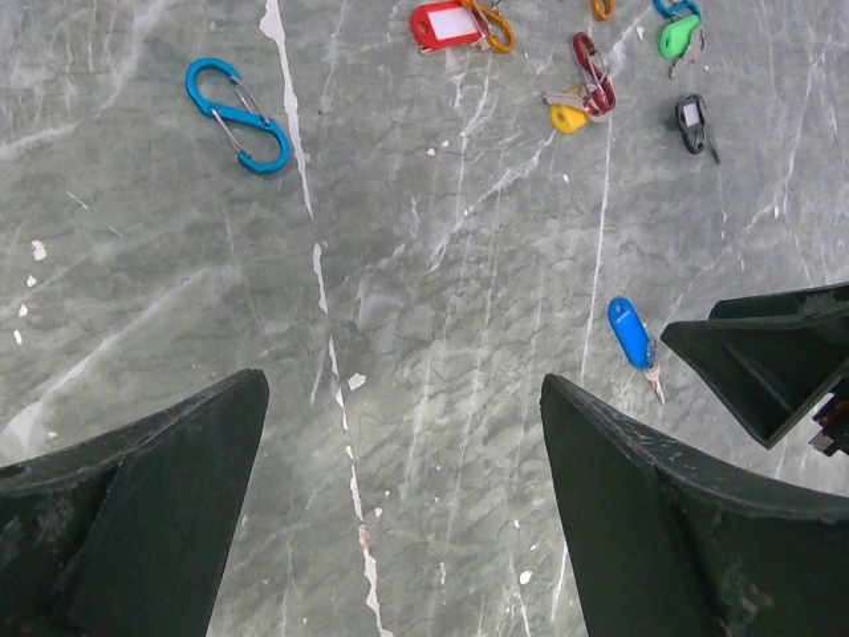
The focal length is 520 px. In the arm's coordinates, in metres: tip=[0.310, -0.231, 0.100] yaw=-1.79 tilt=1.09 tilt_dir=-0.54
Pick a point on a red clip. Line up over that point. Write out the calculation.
Red clip: pixel (441, 25)
Going straight down, the gripper lands at: (320, 388)
Offset right in the picture ~ 0.055 m
Offset up in the picture ~ 0.186 m
Picture right, in the arm's axes = (cos(yaw), sin(yaw)) = (cos(-1.79), sin(-1.79)) = (-0.217, -0.976)
Picture up, in the arm's axes = (-sin(yaw), cos(yaw)) = (0.976, -0.217)
Move = offset right * picture right + offset up * picture up = 0.055 * (-0.217, -0.976) + 0.186 * (0.976, -0.217) = (0.170, -0.094) m
New position = tip + move = (0.310, -0.231) + (0.170, -0.094) = (0.480, -0.325) m
Length of the move = sqrt(0.170**2 + (-0.094)**2) = 0.194 m
Lined up to begin with (within 0.02 m)? 0.194 >= 0.02, so no
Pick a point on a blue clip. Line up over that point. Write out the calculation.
Blue clip: pixel (252, 118)
Going straight down, the gripper lands at: (320, 388)
Offset right in the picture ~ -0.037 m
Offset up in the picture ~ 0.111 m
Picture right, in the arm's axes = (cos(yaw), sin(yaw)) = (cos(-1.79), sin(-1.79)) = (-0.217, -0.976)
Picture up, in the arm's axes = (-sin(yaw), cos(yaw)) = (0.976, -0.217)
Move = offset right * picture right + offset up * picture up = -0.037 * (-0.217, -0.976) + 0.111 * (0.976, -0.217) = (0.116, 0.012) m
New position = tip + move = (0.310, -0.231) + (0.116, 0.012) = (0.426, -0.219) m
Length of the move = sqrt(0.116**2 + 0.012**2) = 0.117 m
Lined up to begin with (within 0.02 m)? 0.117 >= 0.02, so no
